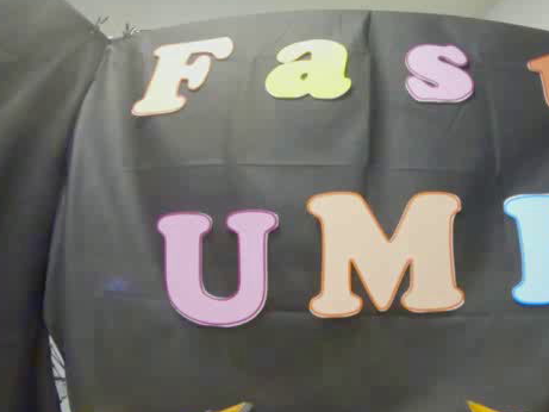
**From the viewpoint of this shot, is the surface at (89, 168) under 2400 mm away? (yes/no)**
yes

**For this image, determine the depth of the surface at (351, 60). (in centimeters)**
roughly 106.2 cm

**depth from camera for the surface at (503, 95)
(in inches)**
roughly 37.4 in

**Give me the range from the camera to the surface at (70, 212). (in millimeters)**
roughly 1032 mm

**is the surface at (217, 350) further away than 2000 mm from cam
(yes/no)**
no

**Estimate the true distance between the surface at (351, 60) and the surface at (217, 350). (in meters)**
roughly 0.966 m

